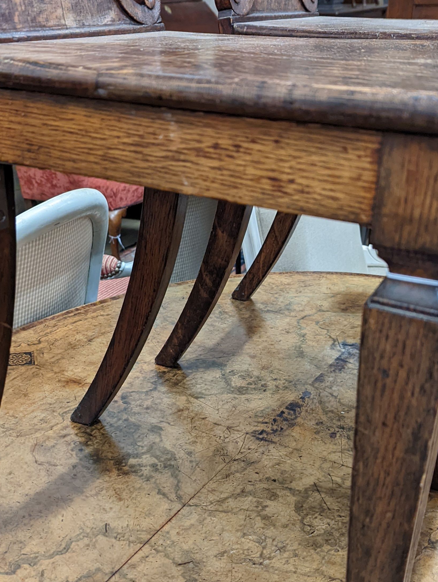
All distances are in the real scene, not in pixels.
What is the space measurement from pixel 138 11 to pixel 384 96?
2.28 ft

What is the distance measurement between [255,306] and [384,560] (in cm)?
109

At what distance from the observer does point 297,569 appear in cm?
84

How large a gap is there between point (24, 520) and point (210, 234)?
633 mm

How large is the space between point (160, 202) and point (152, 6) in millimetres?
283

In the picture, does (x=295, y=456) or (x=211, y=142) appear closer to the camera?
(x=211, y=142)

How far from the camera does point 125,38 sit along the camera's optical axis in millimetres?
852

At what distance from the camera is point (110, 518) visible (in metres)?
0.91

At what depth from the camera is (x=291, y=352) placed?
54.7 inches

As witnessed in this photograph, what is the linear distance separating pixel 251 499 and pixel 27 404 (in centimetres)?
44

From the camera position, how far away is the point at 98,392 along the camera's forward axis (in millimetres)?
1099

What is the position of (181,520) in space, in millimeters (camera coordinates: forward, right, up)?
(915, -50, -307)

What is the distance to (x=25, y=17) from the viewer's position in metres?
0.85

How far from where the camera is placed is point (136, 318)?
1.06 m

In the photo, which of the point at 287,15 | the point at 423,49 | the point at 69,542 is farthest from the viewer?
the point at 287,15

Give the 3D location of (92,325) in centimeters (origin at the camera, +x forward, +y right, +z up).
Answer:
(147, -27, -7)

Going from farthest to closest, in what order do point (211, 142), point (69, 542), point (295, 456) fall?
point (295, 456) > point (69, 542) > point (211, 142)

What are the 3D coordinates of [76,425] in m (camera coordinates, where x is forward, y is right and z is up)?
(1.13, -0.23, -0.22)

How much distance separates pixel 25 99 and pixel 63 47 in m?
0.13

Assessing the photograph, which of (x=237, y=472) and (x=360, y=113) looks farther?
(x=237, y=472)

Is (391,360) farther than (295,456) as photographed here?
No

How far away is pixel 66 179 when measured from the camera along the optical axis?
3.36 m

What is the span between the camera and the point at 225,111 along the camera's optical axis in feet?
1.66
